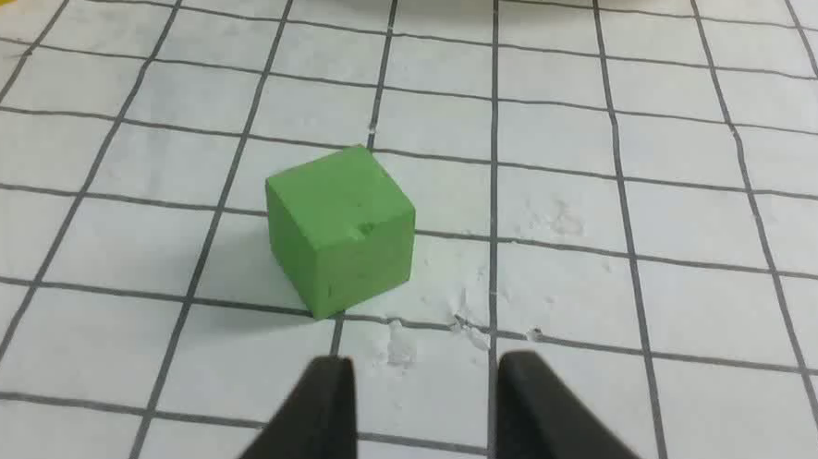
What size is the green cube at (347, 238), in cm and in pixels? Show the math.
Real span ≈ 4.7 cm
Opposite edges: (312, 161), (373, 295)
Apparent span = √((373 − 312)² + (295 − 161)²) = 147 px
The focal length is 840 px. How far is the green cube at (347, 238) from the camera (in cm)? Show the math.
Distance from the camera = focal length × real span / apparent span = 840 × 4.7 / 147 = 26.9 cm
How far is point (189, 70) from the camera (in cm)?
35.4
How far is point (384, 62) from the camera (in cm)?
36.8
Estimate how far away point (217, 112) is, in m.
0.336
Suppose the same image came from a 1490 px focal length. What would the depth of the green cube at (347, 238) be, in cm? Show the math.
Distance from the camera = focal length × real span / apparent span = 1490 × 4.7 / 147 = 47.6 cm
